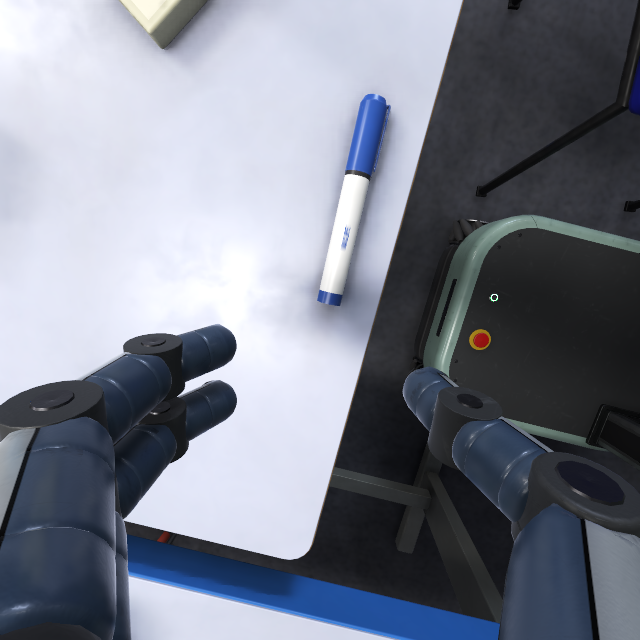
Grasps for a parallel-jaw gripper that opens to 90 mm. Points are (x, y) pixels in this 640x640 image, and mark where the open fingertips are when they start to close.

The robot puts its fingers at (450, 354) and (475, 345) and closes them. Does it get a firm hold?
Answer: No

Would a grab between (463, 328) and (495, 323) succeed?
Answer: No

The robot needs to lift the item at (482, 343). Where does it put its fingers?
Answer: [[463, 339], [498, 339]]

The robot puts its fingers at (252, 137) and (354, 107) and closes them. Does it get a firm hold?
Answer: No

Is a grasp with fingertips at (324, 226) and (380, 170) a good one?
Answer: No

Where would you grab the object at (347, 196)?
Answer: [[322, 200], [377, 214]]

